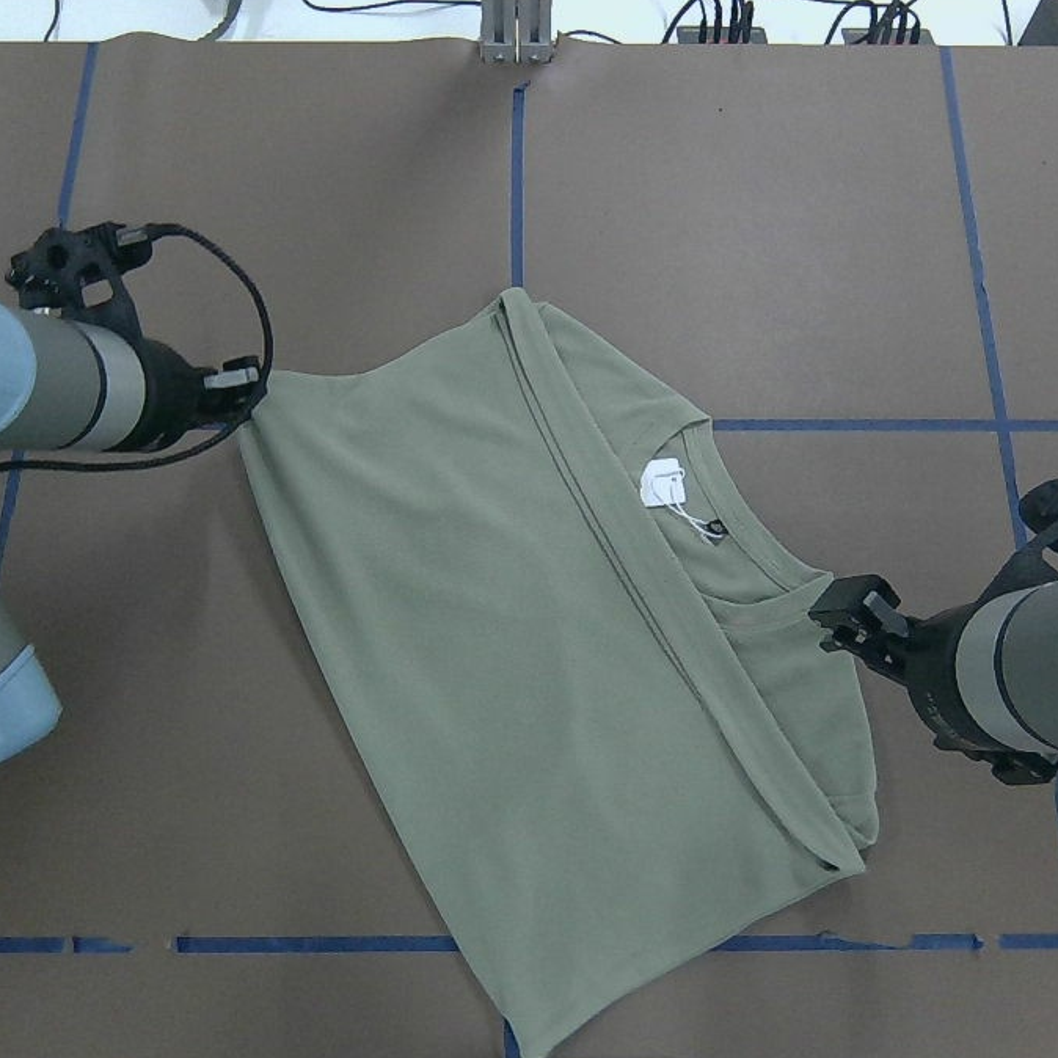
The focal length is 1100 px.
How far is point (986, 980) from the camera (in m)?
0.76
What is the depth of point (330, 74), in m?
1.03
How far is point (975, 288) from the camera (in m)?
0.95
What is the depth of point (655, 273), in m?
0.95
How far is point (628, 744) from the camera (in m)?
0.80
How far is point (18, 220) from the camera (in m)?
0.97
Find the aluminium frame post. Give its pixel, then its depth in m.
(515, 27), 0.991 m
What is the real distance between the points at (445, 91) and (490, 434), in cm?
36.6
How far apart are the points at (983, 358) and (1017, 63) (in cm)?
32.3
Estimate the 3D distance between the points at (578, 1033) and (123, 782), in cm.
36.6
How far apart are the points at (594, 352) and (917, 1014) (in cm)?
55.4
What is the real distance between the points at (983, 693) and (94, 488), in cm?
68.2
